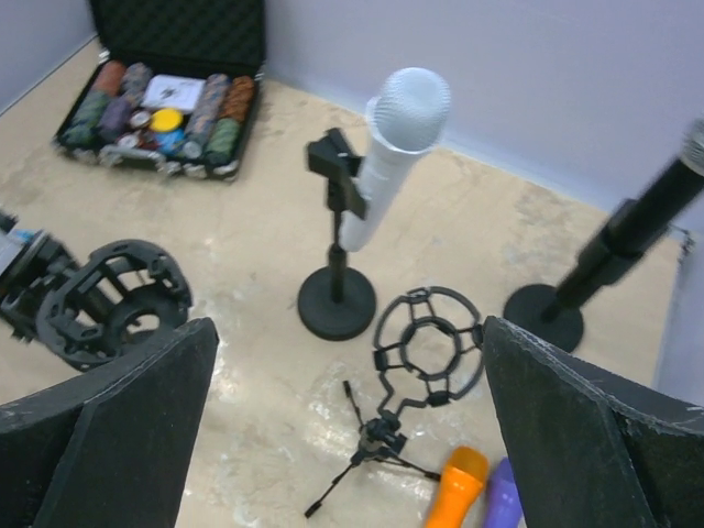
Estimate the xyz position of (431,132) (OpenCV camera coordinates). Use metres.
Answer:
(0.048, -0.079, 0.287)

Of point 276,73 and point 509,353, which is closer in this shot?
point 509,353

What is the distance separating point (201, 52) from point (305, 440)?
667 millimetres

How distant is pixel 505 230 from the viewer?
2.406 feet

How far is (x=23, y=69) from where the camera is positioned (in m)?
0.88

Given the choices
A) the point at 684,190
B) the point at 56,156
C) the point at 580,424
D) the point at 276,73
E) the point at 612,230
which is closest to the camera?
the point at 580,424

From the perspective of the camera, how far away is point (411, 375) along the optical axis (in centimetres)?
62.0

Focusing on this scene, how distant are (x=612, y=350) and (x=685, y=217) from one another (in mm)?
262

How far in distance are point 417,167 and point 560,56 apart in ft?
0.84

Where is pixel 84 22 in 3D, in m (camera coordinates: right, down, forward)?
(-0.536, -0.483, 0.951)

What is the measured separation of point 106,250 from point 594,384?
1.208ft

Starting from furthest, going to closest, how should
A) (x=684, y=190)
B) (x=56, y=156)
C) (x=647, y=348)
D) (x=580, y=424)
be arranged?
(x=56, y=156) > (x=647, y=348) > (x=684, y=190) > (x=580, y=424)

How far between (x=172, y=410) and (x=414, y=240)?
624 millimetres

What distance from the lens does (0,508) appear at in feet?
0.20

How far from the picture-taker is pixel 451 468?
1.743 feet

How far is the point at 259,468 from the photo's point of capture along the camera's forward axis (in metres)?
0.56

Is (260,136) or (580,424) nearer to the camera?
(580,424)

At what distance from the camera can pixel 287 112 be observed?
2.762 feet

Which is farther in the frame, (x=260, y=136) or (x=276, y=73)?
(x=276, y=73)

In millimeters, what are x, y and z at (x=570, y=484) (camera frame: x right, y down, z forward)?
(44, 45, 95)

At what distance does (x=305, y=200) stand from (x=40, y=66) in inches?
24.07

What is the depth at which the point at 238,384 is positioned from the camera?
61.1 cm

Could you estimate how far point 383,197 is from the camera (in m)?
0.37
